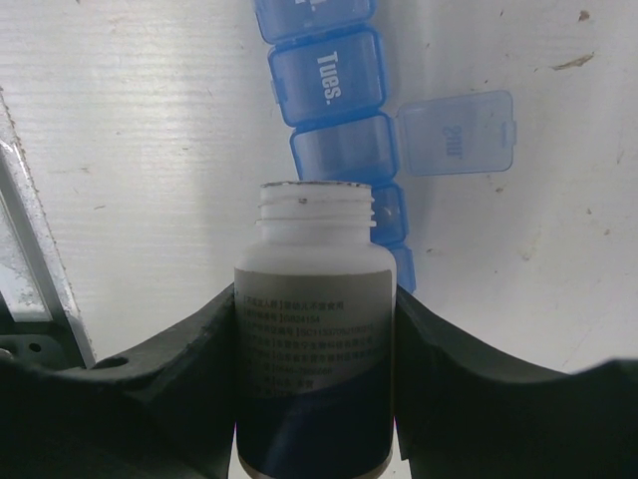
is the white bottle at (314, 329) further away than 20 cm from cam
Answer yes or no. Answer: No
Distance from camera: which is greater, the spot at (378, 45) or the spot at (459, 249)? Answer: spot at (459, 249)
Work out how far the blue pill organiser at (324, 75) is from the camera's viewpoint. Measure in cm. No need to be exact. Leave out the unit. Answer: 13
